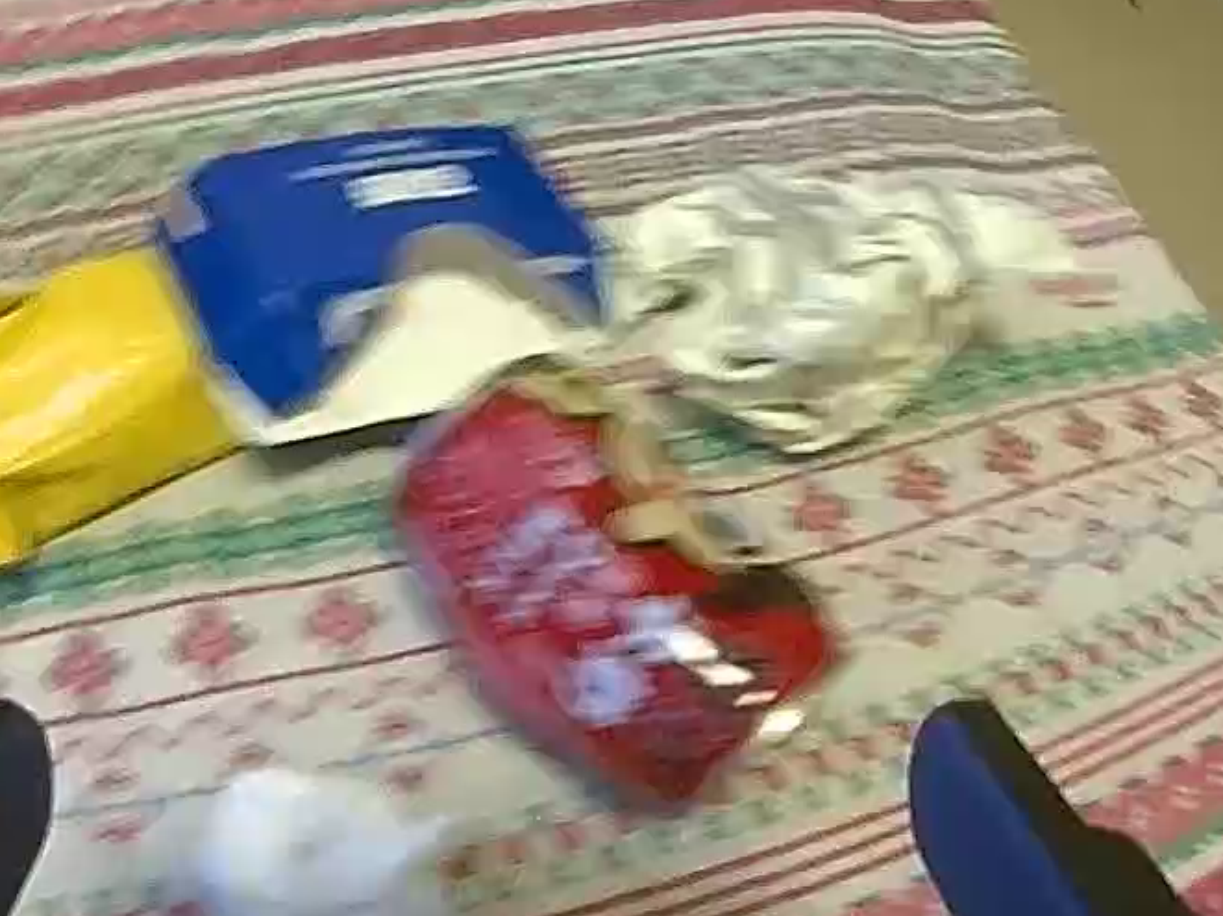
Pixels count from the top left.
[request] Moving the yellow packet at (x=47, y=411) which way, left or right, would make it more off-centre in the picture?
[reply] left
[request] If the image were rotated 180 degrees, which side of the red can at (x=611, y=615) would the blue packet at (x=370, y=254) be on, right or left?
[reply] right
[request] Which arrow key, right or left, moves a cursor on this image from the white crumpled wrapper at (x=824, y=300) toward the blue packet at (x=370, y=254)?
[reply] left
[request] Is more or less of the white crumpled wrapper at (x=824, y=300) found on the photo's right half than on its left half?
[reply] more
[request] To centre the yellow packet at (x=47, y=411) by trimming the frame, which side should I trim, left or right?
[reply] right
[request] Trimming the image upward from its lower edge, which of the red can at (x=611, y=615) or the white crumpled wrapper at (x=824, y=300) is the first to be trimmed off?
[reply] the red can
